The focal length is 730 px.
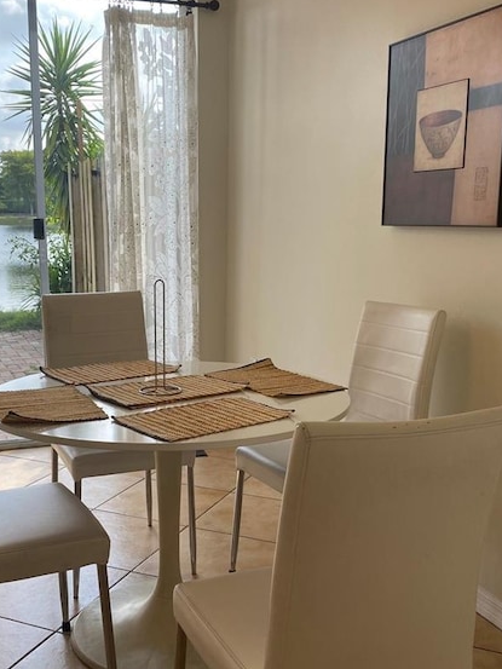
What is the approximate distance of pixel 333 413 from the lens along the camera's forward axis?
1.92m

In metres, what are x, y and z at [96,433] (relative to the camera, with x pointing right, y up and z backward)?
(-0.36, -0.23, -1.69)

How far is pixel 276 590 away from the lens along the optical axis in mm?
1143

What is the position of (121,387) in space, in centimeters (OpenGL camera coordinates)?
(-39, -16, -217)

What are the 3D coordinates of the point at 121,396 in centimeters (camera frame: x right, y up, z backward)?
(-37, -18, -205)

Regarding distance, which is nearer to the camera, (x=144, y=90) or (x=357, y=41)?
(x=357, y=41)

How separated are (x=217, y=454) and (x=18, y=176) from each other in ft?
5.87

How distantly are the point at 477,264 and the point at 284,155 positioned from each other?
1.44m

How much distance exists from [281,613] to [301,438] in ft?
1.02

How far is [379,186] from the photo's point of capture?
2.86 m

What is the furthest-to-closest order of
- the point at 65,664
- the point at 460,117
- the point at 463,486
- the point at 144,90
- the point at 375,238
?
the point at 144,90 > the point at 375,238 > the point at 460,117 > the point at 65,664 > the point at 463,486

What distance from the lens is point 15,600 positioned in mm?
2341

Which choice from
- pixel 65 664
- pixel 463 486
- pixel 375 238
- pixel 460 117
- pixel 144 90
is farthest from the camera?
pixel 144 90

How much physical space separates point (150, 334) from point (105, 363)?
1419mm

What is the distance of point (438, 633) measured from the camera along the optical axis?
1276 millimetres

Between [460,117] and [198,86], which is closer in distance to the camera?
[460,117]

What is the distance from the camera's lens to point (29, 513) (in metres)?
1.86

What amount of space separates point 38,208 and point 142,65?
906 millimetres

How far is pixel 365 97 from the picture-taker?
9.56ft

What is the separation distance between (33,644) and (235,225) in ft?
8.37

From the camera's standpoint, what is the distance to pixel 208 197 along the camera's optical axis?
13.5 feet

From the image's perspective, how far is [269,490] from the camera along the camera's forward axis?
133 inches

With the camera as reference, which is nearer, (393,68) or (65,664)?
(65,664)
